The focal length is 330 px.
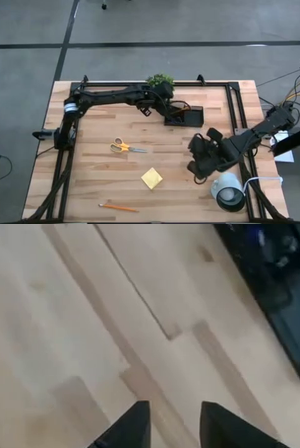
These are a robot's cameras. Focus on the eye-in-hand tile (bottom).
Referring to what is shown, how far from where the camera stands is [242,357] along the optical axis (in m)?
0.327

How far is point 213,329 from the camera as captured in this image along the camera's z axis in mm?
326

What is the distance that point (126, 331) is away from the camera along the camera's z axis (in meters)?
0.309

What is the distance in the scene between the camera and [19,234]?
30.7 cm

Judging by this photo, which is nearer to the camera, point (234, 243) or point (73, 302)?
point (73, 302)

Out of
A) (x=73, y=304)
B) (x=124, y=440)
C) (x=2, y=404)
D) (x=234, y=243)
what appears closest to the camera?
(x=124, y=440)

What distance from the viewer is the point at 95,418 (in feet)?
0.944

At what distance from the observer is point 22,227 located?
309 mm

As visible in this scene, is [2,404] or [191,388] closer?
[2,404]

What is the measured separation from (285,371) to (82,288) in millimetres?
216

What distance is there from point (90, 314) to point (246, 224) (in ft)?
0.593

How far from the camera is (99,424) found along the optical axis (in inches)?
11.33

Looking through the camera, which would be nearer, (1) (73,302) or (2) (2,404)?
(2) (2,404)

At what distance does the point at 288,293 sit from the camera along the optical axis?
346 mm

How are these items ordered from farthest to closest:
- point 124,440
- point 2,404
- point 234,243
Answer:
point 234,243 → point 2,404 → point 124,440

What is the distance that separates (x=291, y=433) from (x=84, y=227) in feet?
0.931

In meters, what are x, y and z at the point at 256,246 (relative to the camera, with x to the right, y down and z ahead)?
(0.108, -0.090, 0.341)

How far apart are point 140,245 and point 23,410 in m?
0.187

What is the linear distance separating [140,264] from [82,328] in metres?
0.083

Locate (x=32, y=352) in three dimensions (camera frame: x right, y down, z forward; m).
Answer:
(-0.103, 0.014, 0.289)

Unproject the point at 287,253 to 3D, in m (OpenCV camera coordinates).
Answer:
(0.141, -0.085, 0.346)

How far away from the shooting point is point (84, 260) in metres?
0.314
